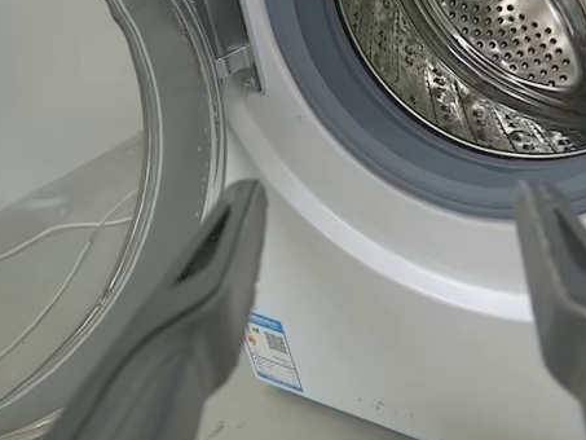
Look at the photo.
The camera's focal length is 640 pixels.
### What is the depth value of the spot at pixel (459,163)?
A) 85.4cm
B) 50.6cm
B

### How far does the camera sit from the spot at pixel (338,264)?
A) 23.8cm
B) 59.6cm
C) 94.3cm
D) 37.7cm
B

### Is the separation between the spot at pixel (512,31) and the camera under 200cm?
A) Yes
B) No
A

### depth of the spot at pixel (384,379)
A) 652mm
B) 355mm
A

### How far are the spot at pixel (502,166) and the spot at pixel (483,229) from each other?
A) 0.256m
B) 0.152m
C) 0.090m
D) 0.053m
D

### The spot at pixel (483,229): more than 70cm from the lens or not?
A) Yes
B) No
B

